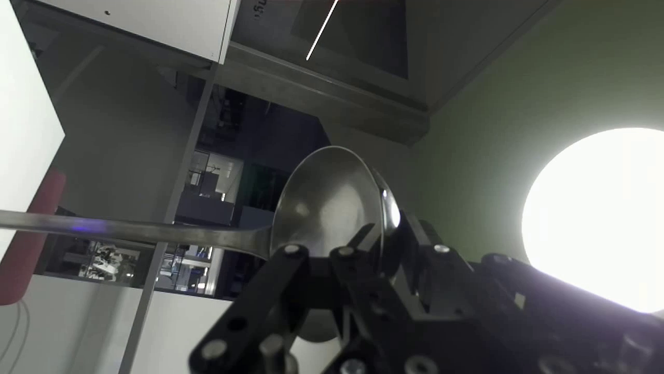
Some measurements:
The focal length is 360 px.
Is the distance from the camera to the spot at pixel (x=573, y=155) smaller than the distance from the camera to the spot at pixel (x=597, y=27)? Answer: yes
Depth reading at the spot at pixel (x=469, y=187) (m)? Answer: 2.44 metres
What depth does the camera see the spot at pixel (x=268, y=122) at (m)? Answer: 3.84 metres
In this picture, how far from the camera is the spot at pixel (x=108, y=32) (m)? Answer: 2.19 metres
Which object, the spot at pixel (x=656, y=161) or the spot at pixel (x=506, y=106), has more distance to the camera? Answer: the spot at pixel (x=506, y=106)
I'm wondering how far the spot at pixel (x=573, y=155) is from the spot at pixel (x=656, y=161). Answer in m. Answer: 0.26 metres
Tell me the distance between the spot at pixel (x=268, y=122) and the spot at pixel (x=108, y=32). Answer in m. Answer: 1.82 metres
